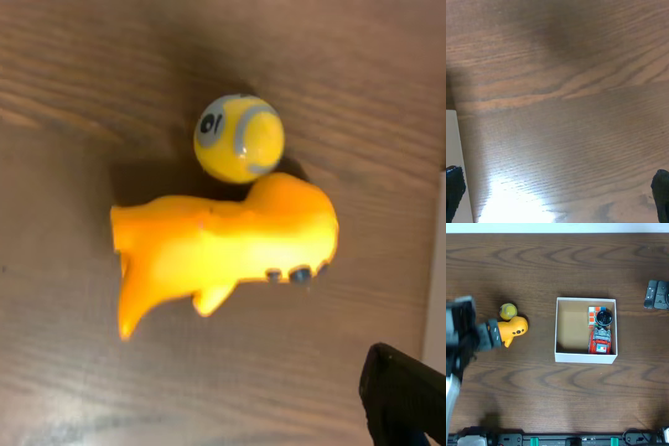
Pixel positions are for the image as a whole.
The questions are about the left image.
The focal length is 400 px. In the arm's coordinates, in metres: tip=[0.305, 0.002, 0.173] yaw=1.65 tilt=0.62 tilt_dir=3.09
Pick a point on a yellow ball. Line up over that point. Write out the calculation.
Yellow ball: pixel (239, 136)
Where the gripper would land: (139, 319)
Gap right in the image ≈ 0.057 m
Gap up in the image ≈ 0.107 m
Image right, in the arm's axes = (cos(yaw), sin(yaw)) = (cos(1.65), sin(1.65)) = (-0.079, 0.997)
Image up, in the arm's axes = (-sin(yaw), cos(yaw)) = (-0.997, -0.079)
Move = gap right × image right + gap up × image up = 0.057 × (-0.079, 0.997) + 0.107 × (-0.997, -0.079) = (-0.111, 0.048) m
Goal = tip + move = (0.305, 0.002) + (-0.111, 0.048) = (0.194, 0.050) m
Length of the move = √((-0.111)² + 0.048²) = 0.121 m
Lined up before moving (within 0.02 m)? 0.121 ≥ 0.02, so no
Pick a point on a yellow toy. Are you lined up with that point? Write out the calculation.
Yellow toy: pixel (223, 248)
Where the gripper would land: (139, 319)
Gap right in the image ≈ 0.044 m
Gap up in the image ≈ 0.040 m
Image right, in the arm's axes = (cos(yaw), sin(yaw)) = (cos(1.65), sin(1.65)) = (-0.079, 0.997)
Image up, in the arm's axes = (-sin(yaw), cos(yaw)) = (-0.997, -0.079)
Move = gap right × image right + gap up × image up = 0.044 × (-0.079, 0.997) + 0.040 × (-0.997, -0.079) = (-0.043, 0.041) m
Goal = tip + move = (0.305, 0.002) + (-0.043, 0.041) = (0.262, 0.043) m
Length of the move = √((-0.043)² + 0.041²) = 0.059 m
Lined up (within 0.02 m)? 0.059 ≥ 0.02, so no
